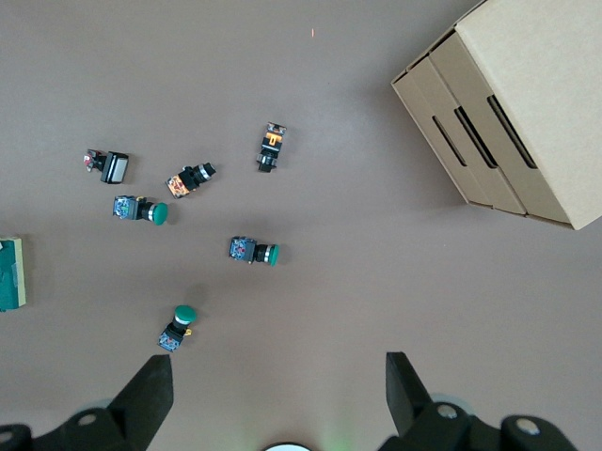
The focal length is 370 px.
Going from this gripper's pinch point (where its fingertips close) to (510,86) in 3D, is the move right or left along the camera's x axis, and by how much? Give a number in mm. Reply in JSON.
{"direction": "right", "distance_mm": 208}

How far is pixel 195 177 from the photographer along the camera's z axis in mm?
581

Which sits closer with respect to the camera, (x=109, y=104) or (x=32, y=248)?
(x=109, y=104)

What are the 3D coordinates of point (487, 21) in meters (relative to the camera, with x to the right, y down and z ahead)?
(0.171, -0.192, 0.335)

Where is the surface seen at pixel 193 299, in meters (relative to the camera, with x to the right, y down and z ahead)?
(-0.194, 0.128, 0.642)

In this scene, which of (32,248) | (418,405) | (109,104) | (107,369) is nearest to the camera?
(418,405)

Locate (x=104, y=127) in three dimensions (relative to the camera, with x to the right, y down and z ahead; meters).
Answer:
(-0.323, -0.162, 0.588)

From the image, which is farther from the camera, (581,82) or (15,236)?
(15,236)

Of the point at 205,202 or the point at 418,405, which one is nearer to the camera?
the point at 418,405

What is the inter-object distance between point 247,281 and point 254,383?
7.85 inches

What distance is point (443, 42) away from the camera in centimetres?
37.1

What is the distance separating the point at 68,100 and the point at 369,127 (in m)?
0.49

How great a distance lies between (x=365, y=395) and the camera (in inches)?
26.75

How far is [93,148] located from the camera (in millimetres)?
594

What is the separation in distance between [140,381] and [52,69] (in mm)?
639

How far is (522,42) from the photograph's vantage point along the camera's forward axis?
338 millimetres

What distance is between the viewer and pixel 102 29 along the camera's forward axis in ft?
1.84

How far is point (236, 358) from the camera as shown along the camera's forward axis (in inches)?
26.11

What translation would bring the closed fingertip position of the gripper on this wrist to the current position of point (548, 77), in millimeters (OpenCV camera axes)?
(245, -202, 180)

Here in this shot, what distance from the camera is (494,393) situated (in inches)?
26.84

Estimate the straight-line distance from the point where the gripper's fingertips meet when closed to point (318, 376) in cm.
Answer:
55.4

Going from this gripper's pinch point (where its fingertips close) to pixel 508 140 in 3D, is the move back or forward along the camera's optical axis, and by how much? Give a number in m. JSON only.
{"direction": "forward", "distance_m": 0.215}

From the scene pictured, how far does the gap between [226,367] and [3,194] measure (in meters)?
0.48

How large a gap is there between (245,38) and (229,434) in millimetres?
705

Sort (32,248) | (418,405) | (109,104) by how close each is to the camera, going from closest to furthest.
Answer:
(418,405), (109,104), (32,248)

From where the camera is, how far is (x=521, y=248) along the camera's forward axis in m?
0.63

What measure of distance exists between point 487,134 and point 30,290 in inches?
29.87
